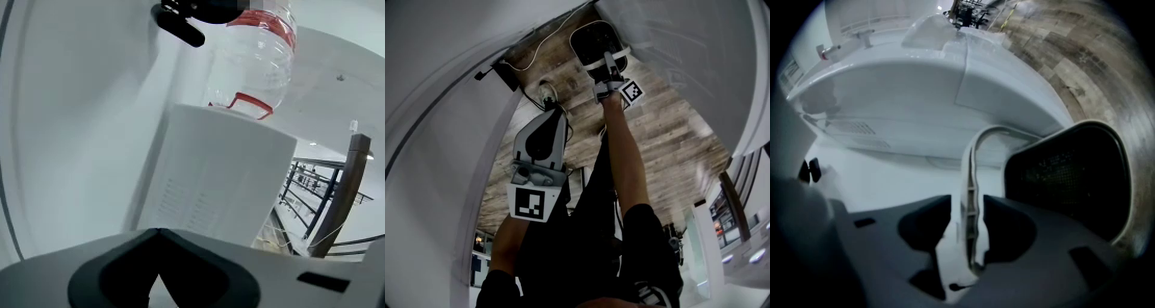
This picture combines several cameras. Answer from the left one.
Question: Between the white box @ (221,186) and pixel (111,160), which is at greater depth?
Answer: white box @ (221,186)

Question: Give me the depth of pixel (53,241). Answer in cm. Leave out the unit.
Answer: 16.1

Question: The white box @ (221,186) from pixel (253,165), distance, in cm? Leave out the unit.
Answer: 7.5

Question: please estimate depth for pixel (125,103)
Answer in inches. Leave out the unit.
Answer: 9.0

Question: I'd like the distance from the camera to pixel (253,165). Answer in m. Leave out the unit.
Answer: 0.300

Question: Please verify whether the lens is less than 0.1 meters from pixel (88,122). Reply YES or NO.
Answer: NO

